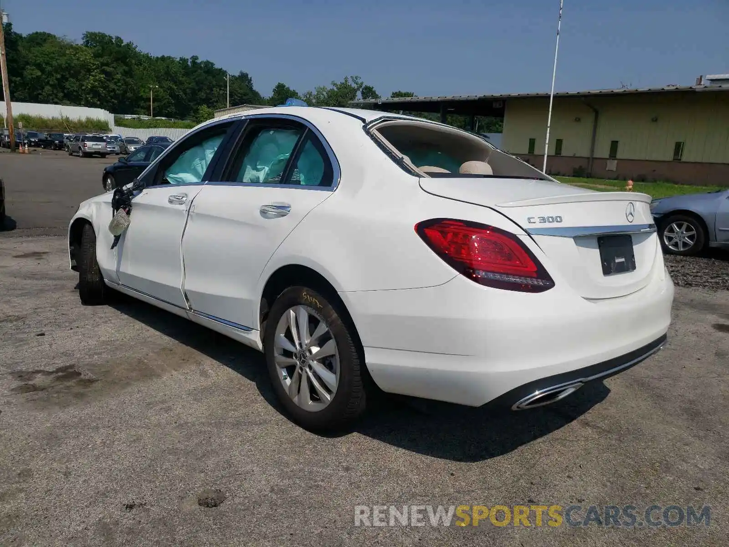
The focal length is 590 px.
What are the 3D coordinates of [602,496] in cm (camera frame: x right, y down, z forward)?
(105, 98, 262)

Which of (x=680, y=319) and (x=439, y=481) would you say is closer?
(x=439, y=481)

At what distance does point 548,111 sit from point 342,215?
3358 cm

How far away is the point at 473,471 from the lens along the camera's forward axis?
9.14 ft

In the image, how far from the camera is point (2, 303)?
5332 millimetres

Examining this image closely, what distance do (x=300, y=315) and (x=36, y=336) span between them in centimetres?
261

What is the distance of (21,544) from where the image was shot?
218 cm

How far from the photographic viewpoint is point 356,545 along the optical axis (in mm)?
2242

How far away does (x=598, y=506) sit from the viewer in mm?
2539

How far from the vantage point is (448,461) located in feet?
9.41

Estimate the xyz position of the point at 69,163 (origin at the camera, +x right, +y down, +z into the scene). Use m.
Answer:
(-16.15, -6.03, 32.50)

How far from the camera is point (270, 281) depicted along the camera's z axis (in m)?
3.19

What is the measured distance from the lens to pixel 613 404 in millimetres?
3627

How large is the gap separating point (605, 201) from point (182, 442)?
2.38 m

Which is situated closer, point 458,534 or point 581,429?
point 458,534

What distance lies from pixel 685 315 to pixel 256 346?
4446 mm

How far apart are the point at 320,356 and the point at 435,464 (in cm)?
76

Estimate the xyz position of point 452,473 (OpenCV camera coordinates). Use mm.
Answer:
(410, 931, 2758)

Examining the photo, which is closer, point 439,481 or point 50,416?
point 439,481

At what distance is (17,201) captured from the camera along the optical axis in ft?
46.5

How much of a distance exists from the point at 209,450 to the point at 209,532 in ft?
2.09

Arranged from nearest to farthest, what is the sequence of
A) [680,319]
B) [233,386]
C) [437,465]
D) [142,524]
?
1. [142,524]
2. [437,465]
3. [233,386]
4. [680,319]

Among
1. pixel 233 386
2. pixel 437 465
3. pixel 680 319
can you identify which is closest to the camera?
pixel 437 465
